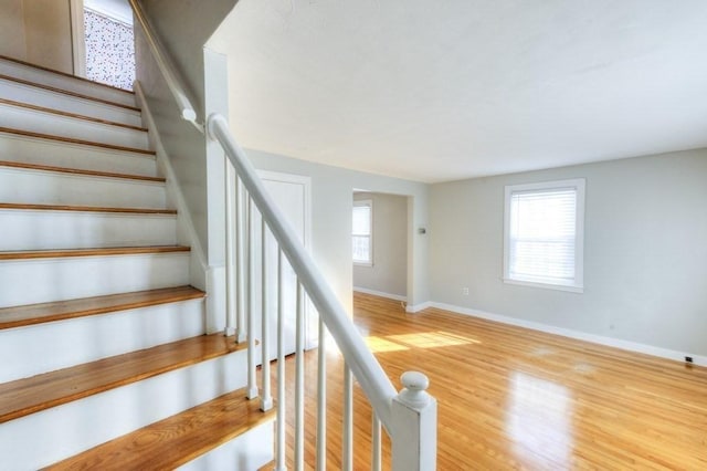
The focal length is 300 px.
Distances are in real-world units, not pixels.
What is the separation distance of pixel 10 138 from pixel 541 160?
15.0ft

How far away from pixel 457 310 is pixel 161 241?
4689mm

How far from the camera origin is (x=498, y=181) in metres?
4.57

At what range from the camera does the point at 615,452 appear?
1.95 metres

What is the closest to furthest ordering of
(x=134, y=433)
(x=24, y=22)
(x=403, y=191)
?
(x=134, y=433)
(x=24, y=22)
(x=403, y=191)

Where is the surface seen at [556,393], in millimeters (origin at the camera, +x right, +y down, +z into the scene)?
(1800, 1398, 2637)

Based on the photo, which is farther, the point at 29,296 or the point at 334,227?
the point at 334,227

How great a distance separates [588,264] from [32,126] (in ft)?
17.5

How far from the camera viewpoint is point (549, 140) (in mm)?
2818

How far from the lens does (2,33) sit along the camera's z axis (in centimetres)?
261

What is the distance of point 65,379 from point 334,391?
203 centimetres

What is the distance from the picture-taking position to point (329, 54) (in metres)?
1.40

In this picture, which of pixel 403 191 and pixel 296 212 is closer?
pixel 296 212

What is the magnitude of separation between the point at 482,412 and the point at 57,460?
250cm

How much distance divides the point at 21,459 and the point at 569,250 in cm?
494

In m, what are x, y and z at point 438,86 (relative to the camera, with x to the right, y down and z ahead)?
(0.49, -0.86, 1.72)

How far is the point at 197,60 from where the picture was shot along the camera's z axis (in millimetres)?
1381

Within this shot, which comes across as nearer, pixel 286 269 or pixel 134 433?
pixel 134 433

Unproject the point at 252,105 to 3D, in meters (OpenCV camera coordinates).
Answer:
(-0.69, -0.89, 2.04)

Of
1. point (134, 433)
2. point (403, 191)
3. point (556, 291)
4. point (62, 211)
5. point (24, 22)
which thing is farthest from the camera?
point (403, 191)

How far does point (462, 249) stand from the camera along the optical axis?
504 cm

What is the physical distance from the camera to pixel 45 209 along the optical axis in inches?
48.9

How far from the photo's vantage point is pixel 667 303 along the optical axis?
10.8 feet
